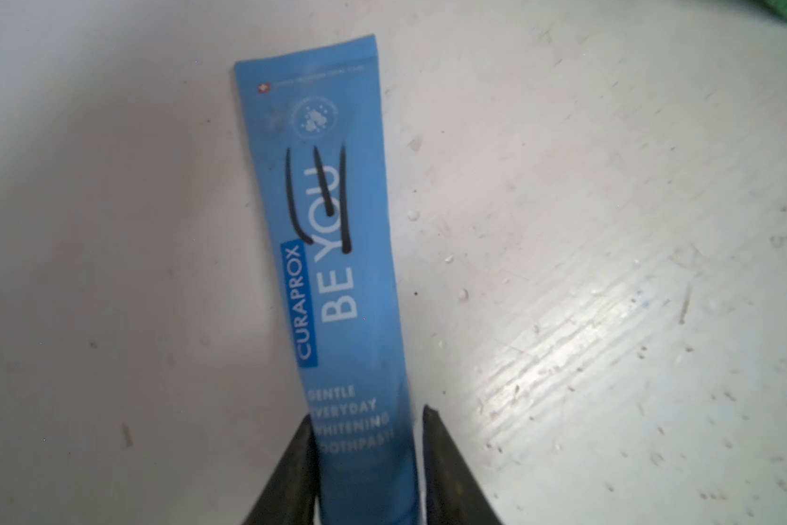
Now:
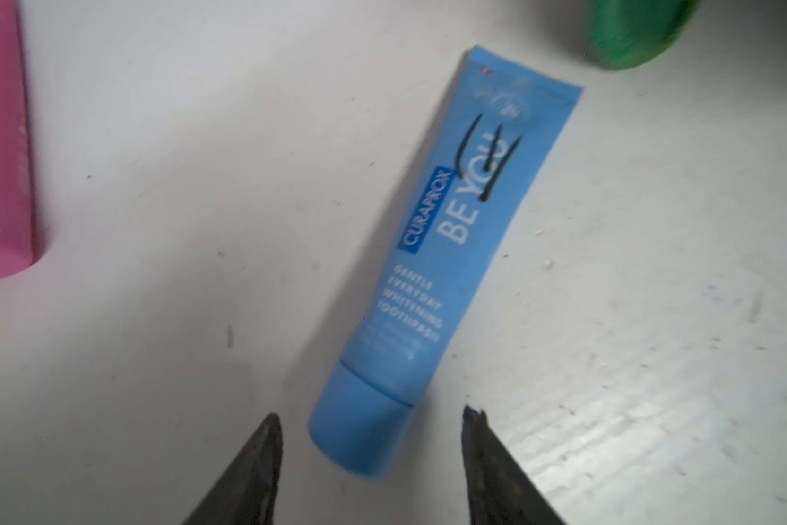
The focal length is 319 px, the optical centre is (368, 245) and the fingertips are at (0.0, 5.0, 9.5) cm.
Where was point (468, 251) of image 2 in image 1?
[367, 320]
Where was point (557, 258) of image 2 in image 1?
[470, 286]
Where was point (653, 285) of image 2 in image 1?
[578, 300]
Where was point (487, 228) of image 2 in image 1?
[371, 281]
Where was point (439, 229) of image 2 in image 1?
[324, 317]
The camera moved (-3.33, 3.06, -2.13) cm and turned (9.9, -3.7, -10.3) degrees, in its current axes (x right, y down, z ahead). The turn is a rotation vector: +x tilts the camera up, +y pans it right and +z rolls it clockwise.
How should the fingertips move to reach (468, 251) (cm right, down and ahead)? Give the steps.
In image 1: (367, 320)
Lens distortion: small
Without the rotation = (367, 320) rotated by (-9.9, 3.7, 10.3) degrees = (369, 381)
Shift in y = 381 - 251 = 130 px
Pixels from centre = 381 - 245 = 136 px
Depth = (focal length * move down - pixels from centre * move ahead) / shift = (319 * 3.06 - 136 * (-2.13)) / 130 = (976.14 - (-289.68)) / 130 = 1265.82 / 130 = 9.7 cm
Right of the camera = (x - centre x) * depth / focal length = (468 - 368) * 9.7 / 319 = 3.0 cm
Down from the camera = (y - centre y) * depth / focal length = (251 - 245) * 9.7 / 319 = 0.2 cm
Offset = (right, down, depth) - fingertips = (3.0, 0.2, 9.7) - (0.0, 5.0, 9.5) = (3.0, -4.8, 0.2) cm
Would the fingertips close on that exact spot? no
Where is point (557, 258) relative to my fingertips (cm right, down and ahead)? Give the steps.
In image 1: (470, 286)
Lens distortion: small
Without the rotation = (470, 286) rotated by (-9.9, 3.7, 10.3) degrees = (483, 366)
Shift in y = 366 - 258 = 108 px
Pixels from centre = 366 - 245 = 121 px
Depth = (focal length * move down - pixels from centre * move ahead) / shift = (319 * 3.06 - 121 * (-2.13)) / 108 = (976.14 - (-257.73)) / 108 = 1233.87 / 108 = 11.4 cm
Right of the camera = (x - centre x) * depth / focal length = (557 - 368) * 11.4 / 319 = 6.8 cm
Down from the camera = (y - centre y) * depth / focal length = (258 - 245) * 11.4 / 319 = 0.5 cm
Offset = (right, down, depth) - fingertips = (6.8, 0.5, 11.4) - (0.0, 5.0, 9.5) = (6.8, -4.5, 1.9) cm
Would the fingertips close on that exact spot? no
